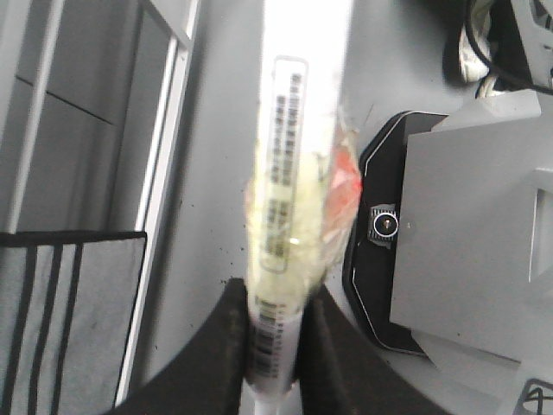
- Check which of point [122, 287] and point [327, 121] is farther from the camera.
a: point [327, 121] b: point [122, 287]
- b
- So which is further, point [198, 242] or the marker @ [294, 173]?
a: the marker @ [294, 173] b: point [198, 242]
- b
- How far is point [287, 360] from me, looking through this camera?
a: 5 centimetres b: 10 centimetres c: 20 centimetres d: 39 centimetres
- b
- What is the distance between point [198, 242] and the marker @ [294, 173], measured point to point?
a: 99 centimetres b: 61 centimetres
- a
- What distance separates point [218, 233] from the camera?
a: 104 centimetres b: 216 centimetres
- a
